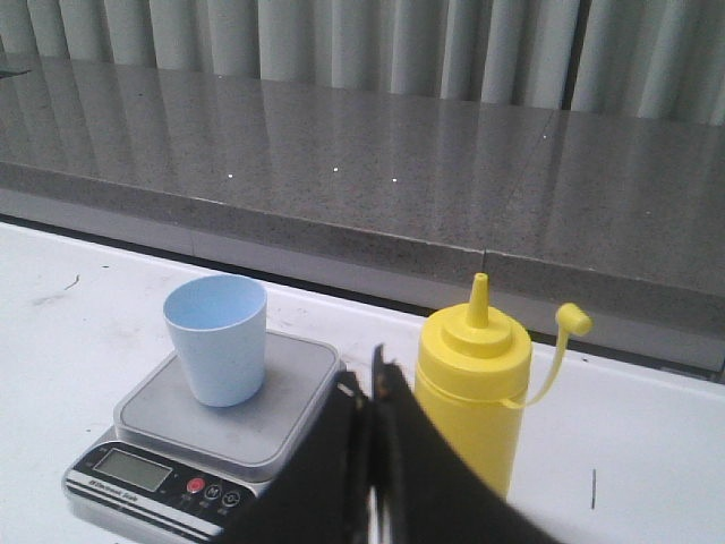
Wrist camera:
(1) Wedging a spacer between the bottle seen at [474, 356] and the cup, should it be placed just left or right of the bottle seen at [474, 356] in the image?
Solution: left
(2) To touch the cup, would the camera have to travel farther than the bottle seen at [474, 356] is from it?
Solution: yes
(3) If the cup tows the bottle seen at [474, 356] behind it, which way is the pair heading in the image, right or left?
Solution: left
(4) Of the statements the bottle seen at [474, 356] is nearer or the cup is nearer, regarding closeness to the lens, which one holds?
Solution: the bottle is nearer
